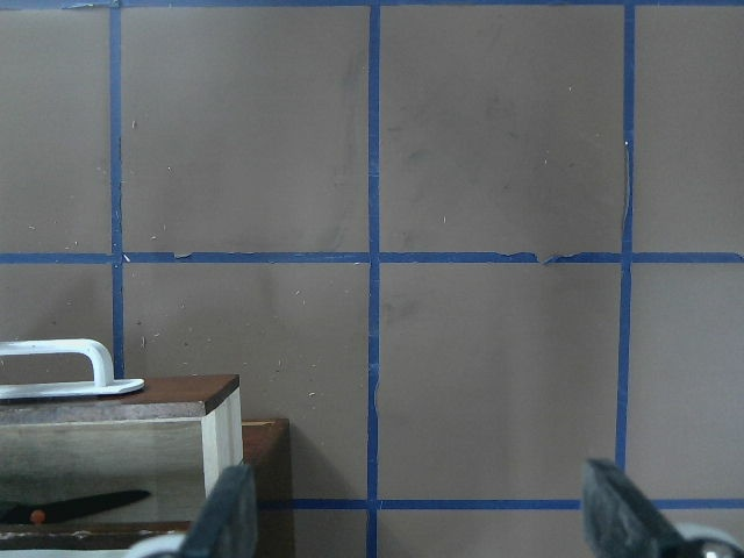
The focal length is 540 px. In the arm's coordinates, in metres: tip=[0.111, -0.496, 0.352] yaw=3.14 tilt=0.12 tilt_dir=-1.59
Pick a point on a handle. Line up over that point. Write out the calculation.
Handle: at (88, 348)
Where the gripper would land: (390, 347)
Offset right in the picture ≈ -0.222 m
Offset up in the picture ≈ 0.018 m
Picture right, in the arm's axes = (cos(yaw), sin(yaw)) = (cos(3.14), sin(3.14)) = (-1.000, 0.002)
Picture up, in the arm's axes = (-sin(yaw), cos(yaw)) = (-0.002, -1.000)
Move = offset right · picture right + offset up · picture up = -0.222 · (-1.000, 0.002) + 0.018 · (-0.002, -1.000) = (0.222, -0.018) m
Target = tip + move = (0.111, -0.496) + (0.222, -0.018) = (0.333, -0.514) m
Distance to move = √(0.222² + (-0.018)²) = 0.223 m
Lined up to begin with (within 0.02 m)? 0.223 ≥ 0.02, so no
